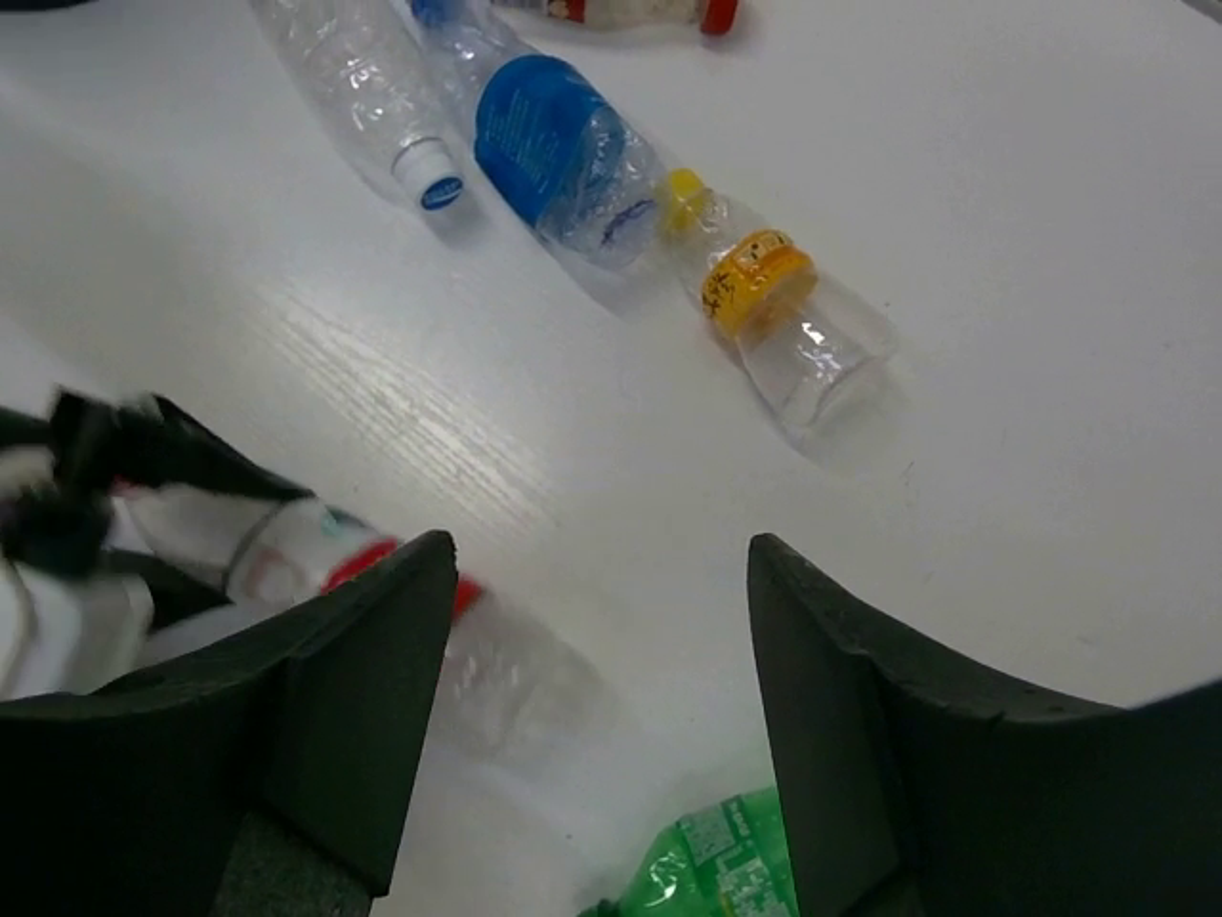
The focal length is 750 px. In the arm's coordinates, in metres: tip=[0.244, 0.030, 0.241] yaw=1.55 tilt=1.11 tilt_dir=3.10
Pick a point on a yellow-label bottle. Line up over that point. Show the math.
Yellow-label bottle: at (774, 287)
Going straight down, the gripper lands at: (601, 600)
Gap right in the picture ≈ 0.079 m
Gap up in the picture ≈ 0.143 m
Picture right, in the arm's axes = (cos(yaw), sin(yaw)) = (cos(1.55), sin(1.55)) = (0.021, 1.000)
Picture up, in the arm's axes = (-sin(yaw), cos(yaw)) = (-1.000, 0.021)
Move = gap right × picture right + gap up × picture up = 0.079 × (0.021, 1.000) + 0.143 × (-1.000, 0.021) = (-0.141, 0.082) m
New position = tip + move = (0.244, 0.030) + (-0.141, 0.082) = (0.103, 0.112) m
Length of the move = √((-0.141)² + 0.082²) = 0.163 m
Lined up already (within 0.02 m)? 0.163 ≥ 0.02, so no
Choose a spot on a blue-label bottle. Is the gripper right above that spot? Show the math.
Blue-label bottle: at (554, 144)
Going straight down, the gripper lands at: (601, 600)
Gap right in the picture ≈ -0.027 m
Gap up in the picture ≈ 0.219 m
Picture right, in the arm's axes = (cos(yaw), sin(yaw)) = (cos(1.55), sin(1.55)) = (0.021, 1.000)
Picture up, in the arm's axes = (-sin(yaw), cos(yaw)) = (-1.000, 0.021)
Move = gap right × picture right + gap up × picture up = -0.027 × (0.021, 1.000) + 0.219 × (-1.000, 0.021) = (-0.220, -0.022) m
New position = tip + move = (0.244, 0.030) + (-0.220, -0.022) = (0.024, 0.008) m
Length of the move = √((-0.220)² + (-0.022)²) = 0.221 m
Lined up (within 0.02 m)? 0.221 ≥ 0.02, so no
